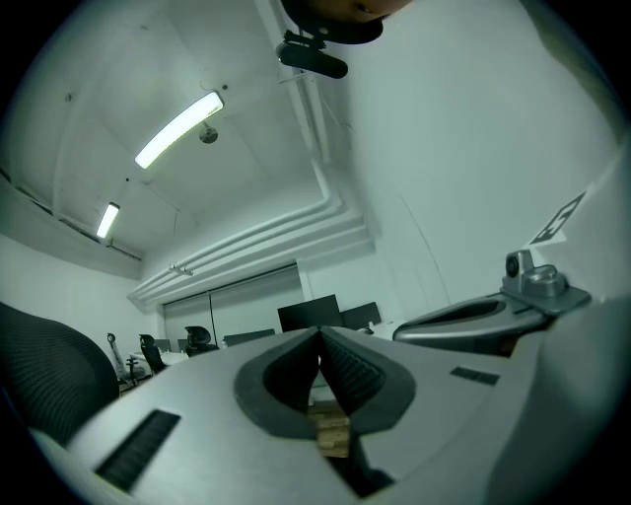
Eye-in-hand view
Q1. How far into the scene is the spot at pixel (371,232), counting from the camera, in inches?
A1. 69.0 in

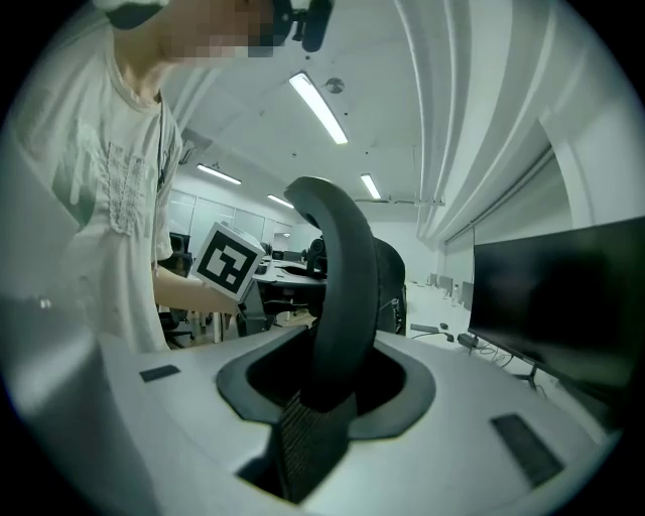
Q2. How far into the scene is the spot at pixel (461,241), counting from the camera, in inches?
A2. 78.8 in

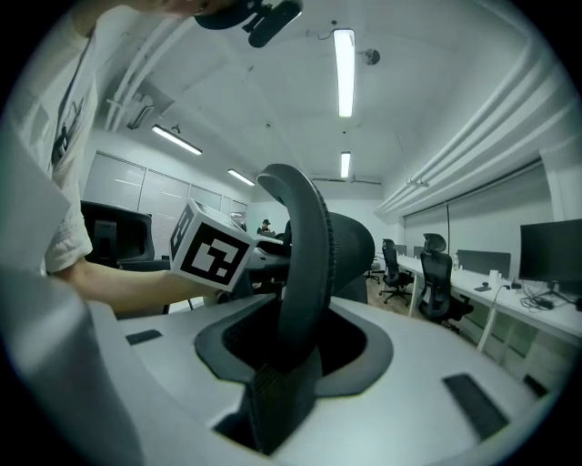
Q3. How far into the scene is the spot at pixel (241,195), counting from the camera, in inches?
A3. 183.2 in

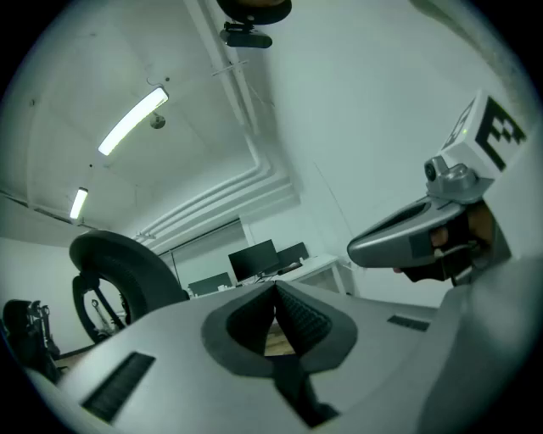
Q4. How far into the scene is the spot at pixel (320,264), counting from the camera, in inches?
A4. 52.3 in

